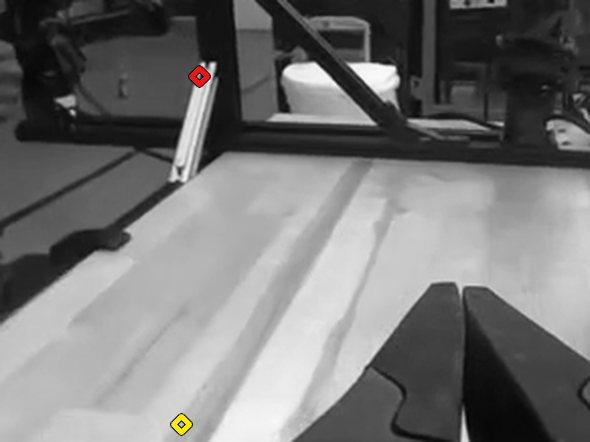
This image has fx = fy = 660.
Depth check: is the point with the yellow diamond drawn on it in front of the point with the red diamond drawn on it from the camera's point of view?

yep

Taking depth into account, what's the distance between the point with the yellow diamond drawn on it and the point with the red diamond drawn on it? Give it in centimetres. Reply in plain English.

I get 50.9 centimetres.

